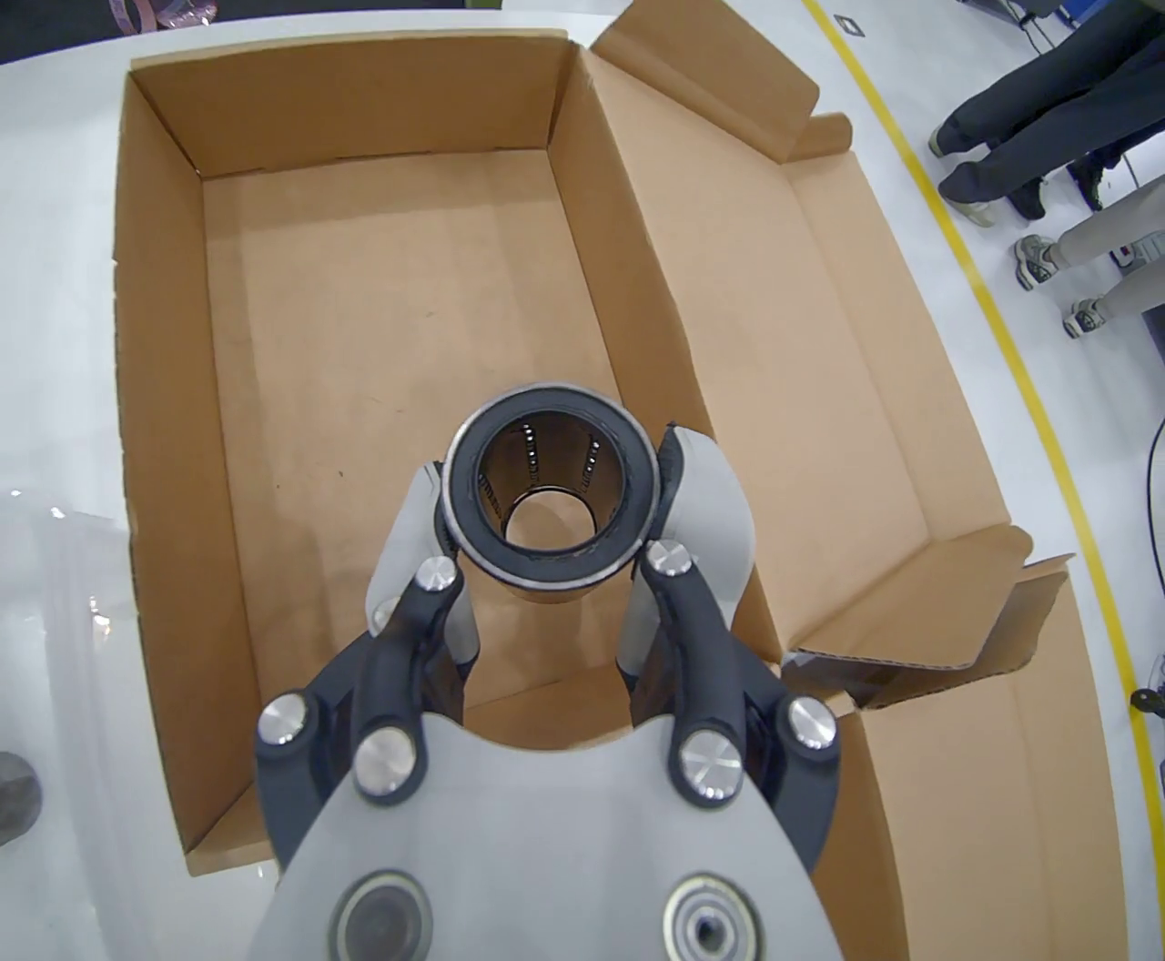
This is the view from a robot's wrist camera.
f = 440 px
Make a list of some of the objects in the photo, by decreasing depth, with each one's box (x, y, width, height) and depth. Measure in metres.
- gray sneaker: [943, 197, 52, 31], 1.324 m
- open cardboard box: [116, 0, 919, 873], 0.233 m

